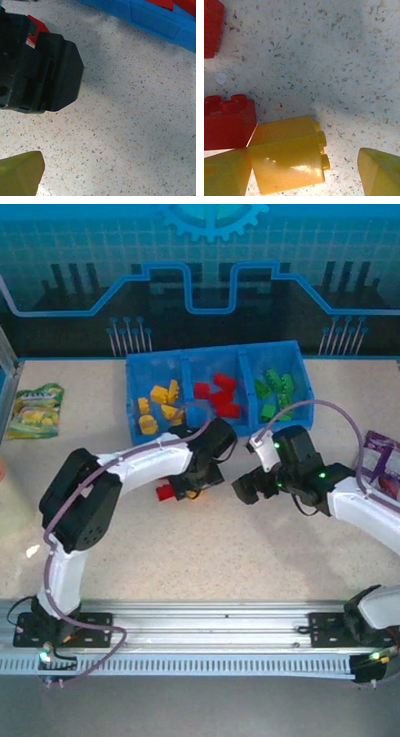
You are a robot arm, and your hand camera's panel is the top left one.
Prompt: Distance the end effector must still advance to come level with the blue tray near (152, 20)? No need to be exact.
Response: Looks like 14 cm.

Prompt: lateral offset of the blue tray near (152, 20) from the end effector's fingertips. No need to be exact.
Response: It's 3 cm to the right.

